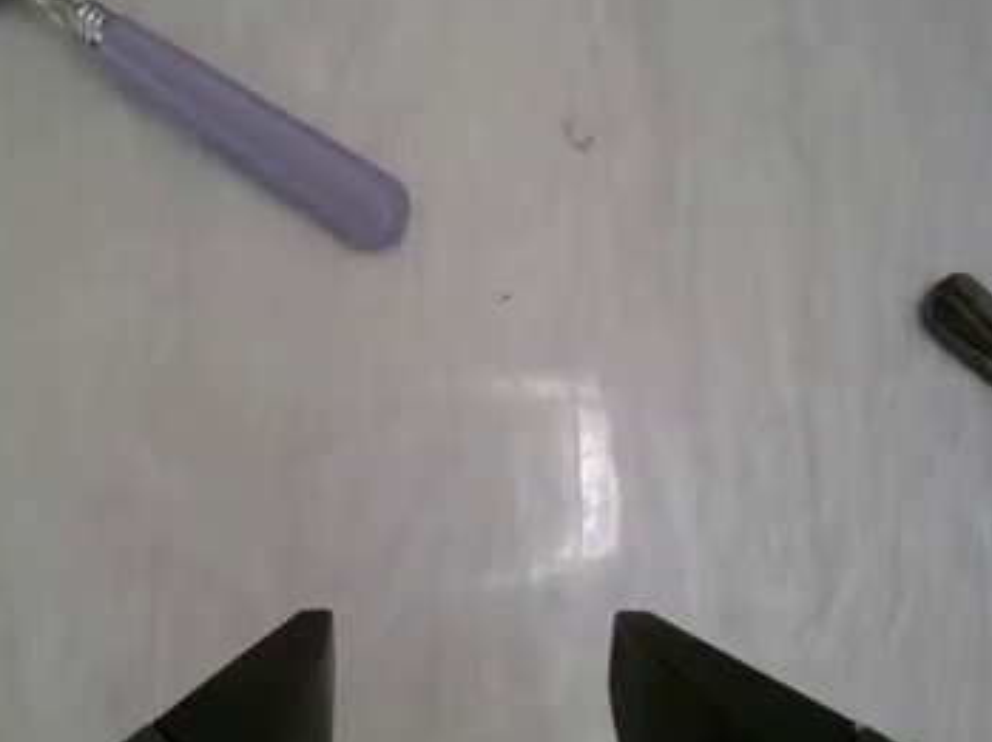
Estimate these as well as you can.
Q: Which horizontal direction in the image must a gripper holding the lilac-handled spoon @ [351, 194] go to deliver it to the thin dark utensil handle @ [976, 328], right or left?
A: right
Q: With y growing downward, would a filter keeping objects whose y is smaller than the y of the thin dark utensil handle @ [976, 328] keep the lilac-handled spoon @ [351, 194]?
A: yes
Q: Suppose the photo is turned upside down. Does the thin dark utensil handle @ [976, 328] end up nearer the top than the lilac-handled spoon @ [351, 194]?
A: yes
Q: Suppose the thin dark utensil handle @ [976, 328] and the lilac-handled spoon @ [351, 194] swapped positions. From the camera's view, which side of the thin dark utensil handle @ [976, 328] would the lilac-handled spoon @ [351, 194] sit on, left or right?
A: right
